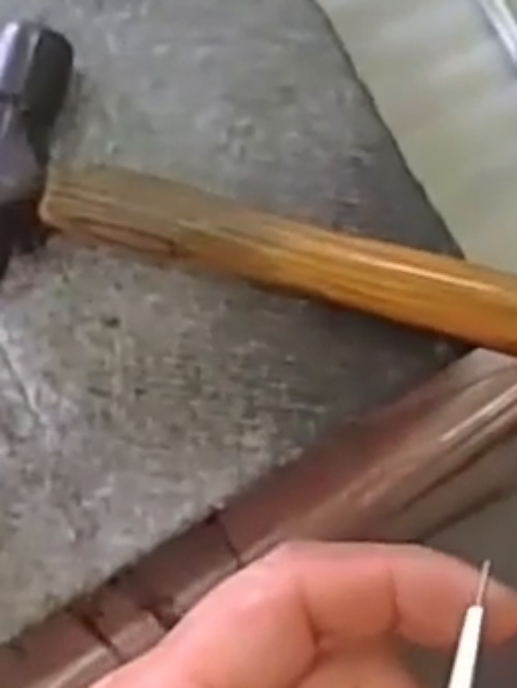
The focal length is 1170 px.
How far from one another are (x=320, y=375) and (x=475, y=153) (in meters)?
0.107

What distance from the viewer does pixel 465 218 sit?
0.362 meters

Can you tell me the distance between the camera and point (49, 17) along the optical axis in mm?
297

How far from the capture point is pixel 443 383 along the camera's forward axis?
35.1 cm

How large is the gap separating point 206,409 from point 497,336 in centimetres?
7.4

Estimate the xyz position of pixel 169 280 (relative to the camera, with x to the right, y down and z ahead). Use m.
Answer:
(-0.022, -0.016, 0.293)

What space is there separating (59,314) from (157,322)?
24 mm

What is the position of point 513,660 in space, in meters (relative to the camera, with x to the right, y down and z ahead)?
(0.088, 0.109, 0.403)

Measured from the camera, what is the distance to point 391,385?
0.968ft

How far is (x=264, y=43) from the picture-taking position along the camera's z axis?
0.300 meters

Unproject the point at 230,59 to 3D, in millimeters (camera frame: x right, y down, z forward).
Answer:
(-7, -73, 299)

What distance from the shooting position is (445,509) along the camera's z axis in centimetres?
38.9

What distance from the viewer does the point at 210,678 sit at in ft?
0.663

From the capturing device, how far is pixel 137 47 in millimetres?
298

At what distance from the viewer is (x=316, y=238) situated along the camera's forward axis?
0.927ft

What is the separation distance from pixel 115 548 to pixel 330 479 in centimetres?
8.6
